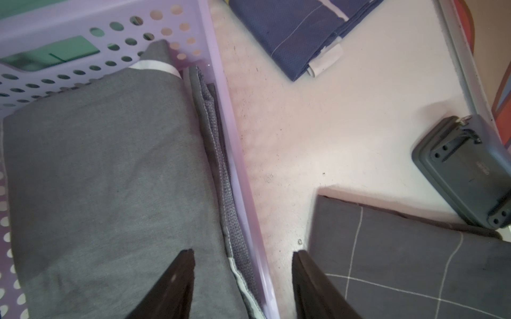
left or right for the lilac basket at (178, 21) Pretty sure it's left.
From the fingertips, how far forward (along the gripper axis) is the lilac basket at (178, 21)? 11 centimetres along the approach axis.
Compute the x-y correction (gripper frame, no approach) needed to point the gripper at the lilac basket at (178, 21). Move the gripper 6 centimetres to the left and 12 centimetres up.
